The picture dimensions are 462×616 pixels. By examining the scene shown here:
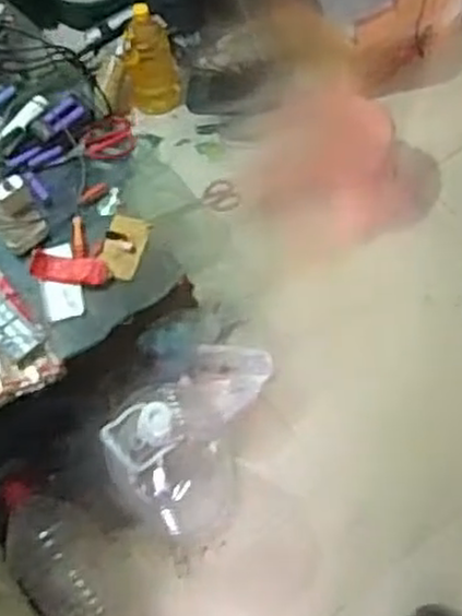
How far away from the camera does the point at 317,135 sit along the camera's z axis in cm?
167.8

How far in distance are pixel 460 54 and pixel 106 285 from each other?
3.924 feet

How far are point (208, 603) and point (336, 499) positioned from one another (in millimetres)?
302

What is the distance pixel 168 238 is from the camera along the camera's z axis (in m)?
1.700

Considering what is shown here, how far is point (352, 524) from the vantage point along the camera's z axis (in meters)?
1.484

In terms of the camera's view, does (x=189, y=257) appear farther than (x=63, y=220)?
Yes

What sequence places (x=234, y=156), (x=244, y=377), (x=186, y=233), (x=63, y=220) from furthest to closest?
1. (x=234, y=156)
2. (x=186, y=233)
3. (x=244, y=377)
4. (x=63, y=220)

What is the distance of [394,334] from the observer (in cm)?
160.1

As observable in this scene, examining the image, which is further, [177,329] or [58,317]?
[177,329]

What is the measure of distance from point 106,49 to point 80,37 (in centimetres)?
9.7

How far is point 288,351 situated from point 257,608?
47.9cm

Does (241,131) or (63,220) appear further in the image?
(241,131)

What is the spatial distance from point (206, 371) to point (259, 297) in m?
0.198

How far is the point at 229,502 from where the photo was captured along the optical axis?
1.474 meters

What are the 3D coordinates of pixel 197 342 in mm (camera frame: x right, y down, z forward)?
(-68, 68, 1578)

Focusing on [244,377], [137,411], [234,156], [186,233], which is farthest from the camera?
[234,156]

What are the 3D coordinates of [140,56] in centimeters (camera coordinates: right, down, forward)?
(-21.3, -59.2, 183.6)

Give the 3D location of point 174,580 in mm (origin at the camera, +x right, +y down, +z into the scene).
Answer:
(-103, 492, 1439)

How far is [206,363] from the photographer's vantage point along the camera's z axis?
1.514 m

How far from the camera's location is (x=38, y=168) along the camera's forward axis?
1.365 meters

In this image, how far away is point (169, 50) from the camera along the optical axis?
1866mm

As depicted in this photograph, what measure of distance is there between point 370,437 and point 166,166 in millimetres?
758

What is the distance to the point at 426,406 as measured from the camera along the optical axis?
1.560m
